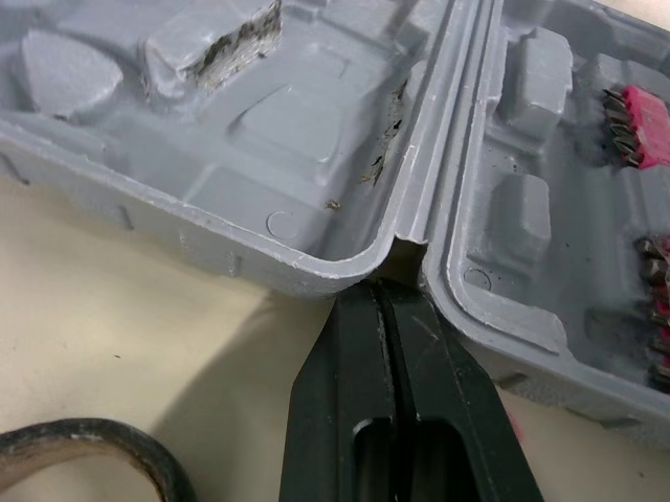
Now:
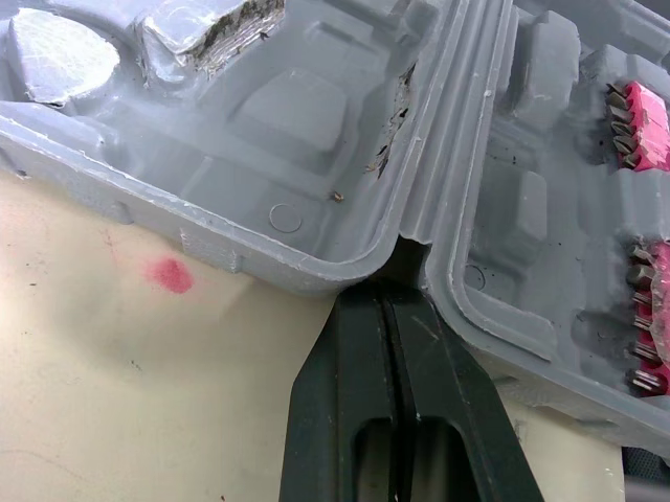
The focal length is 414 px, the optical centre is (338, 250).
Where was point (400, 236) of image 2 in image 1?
moved
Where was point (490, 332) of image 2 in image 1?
moved
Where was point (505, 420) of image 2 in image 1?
on the gripper
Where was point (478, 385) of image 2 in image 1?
on the gripper
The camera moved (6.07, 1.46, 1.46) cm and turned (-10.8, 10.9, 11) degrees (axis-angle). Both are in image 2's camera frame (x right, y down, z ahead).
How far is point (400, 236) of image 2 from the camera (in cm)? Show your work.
Match in image 1: it moved, so can't triangulate
Depth ≈ 8.6 cm
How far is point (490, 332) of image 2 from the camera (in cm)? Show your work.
Match in image 1: it moved, so can't triangulate
Depth ≈ 8.0 cm
